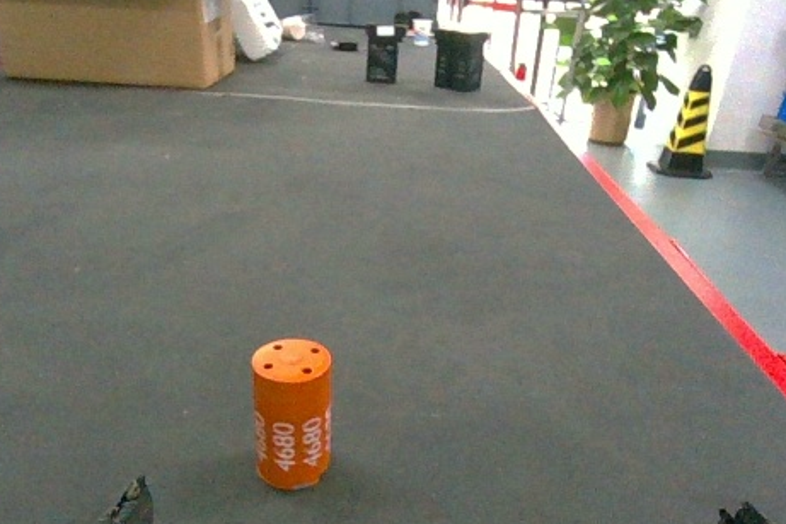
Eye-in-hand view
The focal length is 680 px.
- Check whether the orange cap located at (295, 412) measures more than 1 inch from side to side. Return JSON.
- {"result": true}
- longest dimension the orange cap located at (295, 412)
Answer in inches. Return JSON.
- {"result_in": 3.4}
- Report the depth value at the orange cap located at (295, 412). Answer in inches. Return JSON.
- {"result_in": 14.5}
